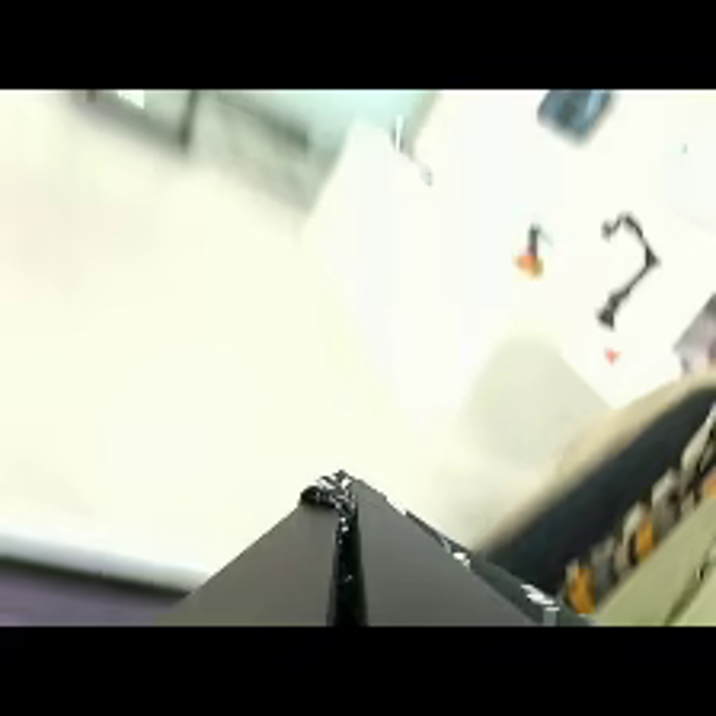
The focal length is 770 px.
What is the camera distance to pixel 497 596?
4.37 inches
